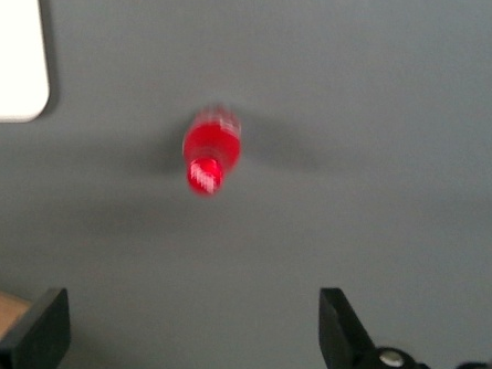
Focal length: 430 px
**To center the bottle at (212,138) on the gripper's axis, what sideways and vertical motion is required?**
Right 0.2 inches and up 1.4 inches.

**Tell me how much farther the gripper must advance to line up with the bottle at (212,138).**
8.9 inches.

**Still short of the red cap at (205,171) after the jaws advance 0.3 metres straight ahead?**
No.

